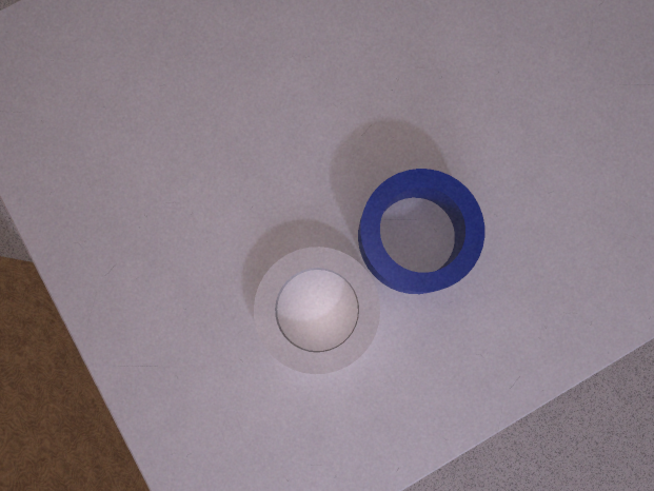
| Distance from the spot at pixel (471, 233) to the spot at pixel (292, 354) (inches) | 8 inches |
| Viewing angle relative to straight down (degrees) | 7° |
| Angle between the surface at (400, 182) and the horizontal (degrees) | 0° |
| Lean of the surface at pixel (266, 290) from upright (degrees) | 90° |
